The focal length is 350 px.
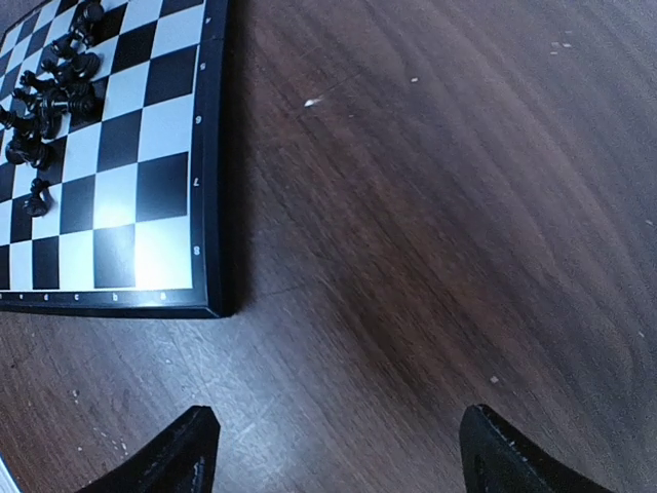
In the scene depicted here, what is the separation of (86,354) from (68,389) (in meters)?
0.04

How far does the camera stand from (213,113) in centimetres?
15.2

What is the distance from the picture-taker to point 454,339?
0.15m

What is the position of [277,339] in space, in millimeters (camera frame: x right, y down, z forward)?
(-26, 44, 156)

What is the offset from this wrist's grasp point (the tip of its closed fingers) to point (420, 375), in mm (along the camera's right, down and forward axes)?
(38, 5, 55)

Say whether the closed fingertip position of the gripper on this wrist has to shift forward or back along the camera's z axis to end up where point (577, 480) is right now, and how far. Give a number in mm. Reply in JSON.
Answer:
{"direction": "back", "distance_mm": 44}

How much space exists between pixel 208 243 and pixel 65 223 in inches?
4.00

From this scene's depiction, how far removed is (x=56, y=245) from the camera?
160 mm

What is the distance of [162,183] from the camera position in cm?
15.2

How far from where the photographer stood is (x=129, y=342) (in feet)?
0.55

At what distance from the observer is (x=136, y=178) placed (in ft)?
0.51

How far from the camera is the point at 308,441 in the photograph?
0.15m

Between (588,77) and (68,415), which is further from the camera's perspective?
(68,415)

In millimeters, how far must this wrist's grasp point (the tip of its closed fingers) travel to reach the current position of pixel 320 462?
78

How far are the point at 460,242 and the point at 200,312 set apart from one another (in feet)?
0.40

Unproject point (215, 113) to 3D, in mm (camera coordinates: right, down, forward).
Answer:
(-56, -62, 152)

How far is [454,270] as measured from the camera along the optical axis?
0.15m

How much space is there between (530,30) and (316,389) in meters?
0.23

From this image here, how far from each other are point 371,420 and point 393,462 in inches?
1.04

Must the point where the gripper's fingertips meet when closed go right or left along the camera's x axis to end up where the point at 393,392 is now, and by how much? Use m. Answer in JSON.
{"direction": "right", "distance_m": 0.026}

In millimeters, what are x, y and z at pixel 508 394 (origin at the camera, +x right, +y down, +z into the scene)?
(83, 72, 141)

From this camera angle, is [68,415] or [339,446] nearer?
[339,446]

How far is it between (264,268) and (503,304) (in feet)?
0.37

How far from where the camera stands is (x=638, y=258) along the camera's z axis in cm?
13.6
